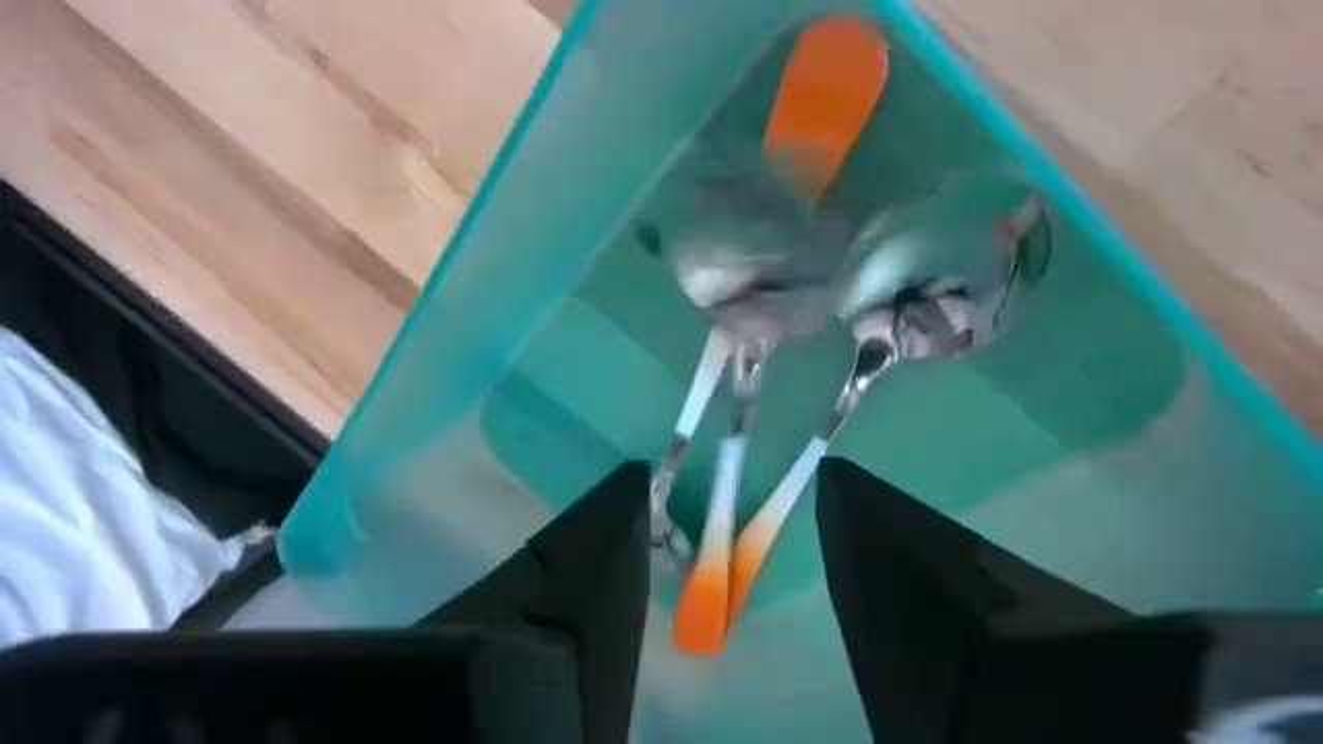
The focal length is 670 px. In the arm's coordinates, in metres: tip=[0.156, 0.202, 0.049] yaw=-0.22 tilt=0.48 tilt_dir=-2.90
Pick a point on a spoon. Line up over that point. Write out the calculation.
Spoon: at (920, 319)
Spot straight below the gripper: (826, 333)
Gap right in the picture ≈ 0.020 m
Gap up in the picture ≈ 0.008 m
Picture right, in the arm's axes = (cos(yaw), sin(yaw)) = (cos(-0.22), sin(-0.22)) = (0.976, -0.218)
Picture up, in the arm's axes = (-sin(yaw), cos(yaw)) = (0.218, 0.976)
Move = gap right × picture right + gap up × picture up = 0.020 × (0.976, -0.218) + 0.008 × (0.218, 0.976) = (0.021, 0.003) m
Goal = tip + move = (0.156, 0.202) + (0.021, 0.003) = (0.177, 0.205) m
Distance to move = √(0.021² + 0.003²) = 0.021 m
Lined up already (within 0.02 m)? 0.021 ≥ 0.02, so no
